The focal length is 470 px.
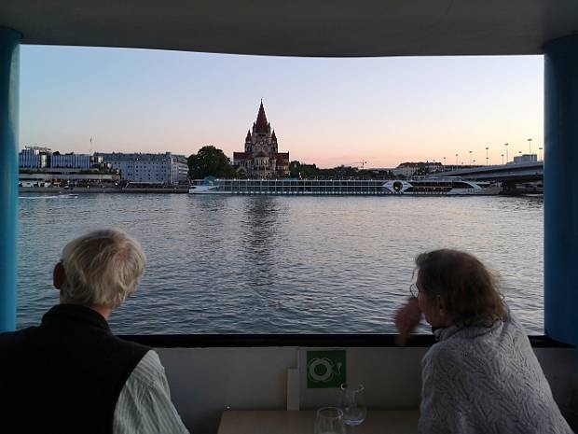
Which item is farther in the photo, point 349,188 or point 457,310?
point 349,188

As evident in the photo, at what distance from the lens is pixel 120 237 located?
0.68m

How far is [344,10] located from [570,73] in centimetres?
69

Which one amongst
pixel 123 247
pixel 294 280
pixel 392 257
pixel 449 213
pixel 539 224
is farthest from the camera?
pixel 449 213

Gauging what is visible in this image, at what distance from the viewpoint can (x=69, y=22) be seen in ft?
4.10

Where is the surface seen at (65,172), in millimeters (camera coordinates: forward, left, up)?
(47656, 22504, 4510)

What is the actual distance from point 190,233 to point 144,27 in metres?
13.1

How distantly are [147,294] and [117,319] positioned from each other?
4.23 ft

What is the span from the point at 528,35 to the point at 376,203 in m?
28.4

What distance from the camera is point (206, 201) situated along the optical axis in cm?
3036

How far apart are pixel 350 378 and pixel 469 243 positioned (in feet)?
42.7

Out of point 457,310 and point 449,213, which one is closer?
point 457,310

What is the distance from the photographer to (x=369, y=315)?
5.95 meters

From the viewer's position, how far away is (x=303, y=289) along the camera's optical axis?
303 inches

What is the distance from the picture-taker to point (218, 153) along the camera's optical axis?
45.3 meters

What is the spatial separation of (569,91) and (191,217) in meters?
18.1

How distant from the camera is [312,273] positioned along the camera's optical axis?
910 cm

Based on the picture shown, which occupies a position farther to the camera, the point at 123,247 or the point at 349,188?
the point at 349,188

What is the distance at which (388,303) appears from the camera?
662 centimetres

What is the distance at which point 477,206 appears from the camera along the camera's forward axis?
1039 inches

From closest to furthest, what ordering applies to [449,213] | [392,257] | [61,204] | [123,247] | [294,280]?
[123,247] < [294,280] < [392,257] < [449,213] < [61,204]

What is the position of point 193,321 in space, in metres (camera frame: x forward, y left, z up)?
(5.79, 1.17, -1.28)

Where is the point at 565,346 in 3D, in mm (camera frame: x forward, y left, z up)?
(1312, -767, -360)
